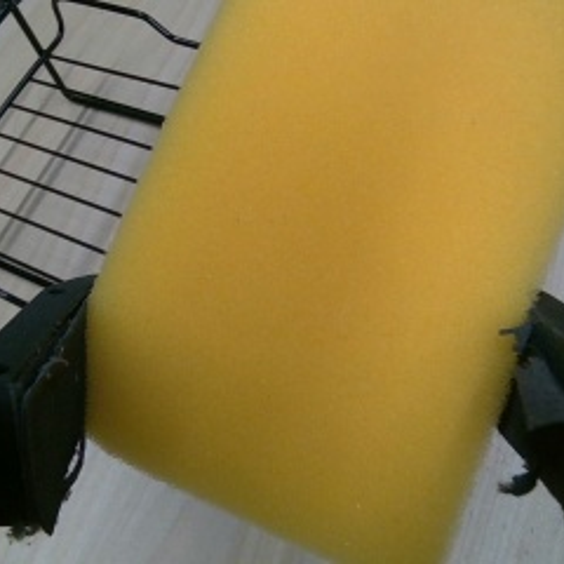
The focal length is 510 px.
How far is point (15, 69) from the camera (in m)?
0.321
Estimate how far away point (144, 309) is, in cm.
8.3
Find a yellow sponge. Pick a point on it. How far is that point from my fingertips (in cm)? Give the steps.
Where the fingertips would meet: pixel (288, 316), depth ≈ 11.4 cm
Yellow sponge: pixel (323, 273), depth ≈ 7.8 cm
Forward = object depth - fingertip depth = 7.8 - 11.4 = -3.6 cm
Right of the fingertips ≈ 0.2 cm
Down from the fingertips ≈ -0.9 cm
Straight-line distance = √(forward² + right² + down²) = √((-3.6)² + 0.2² + (-0.9)²) = 3.7 cm
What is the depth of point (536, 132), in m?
0.077
